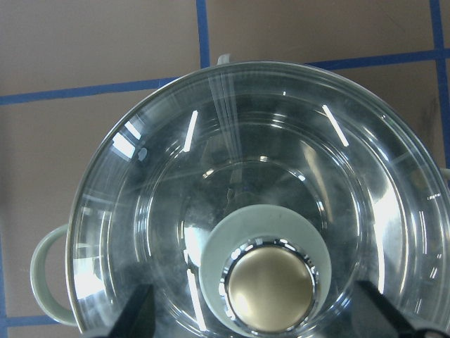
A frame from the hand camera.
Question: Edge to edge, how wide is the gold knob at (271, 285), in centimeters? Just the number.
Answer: 3.7

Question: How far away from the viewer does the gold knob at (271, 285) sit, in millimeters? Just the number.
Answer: 140

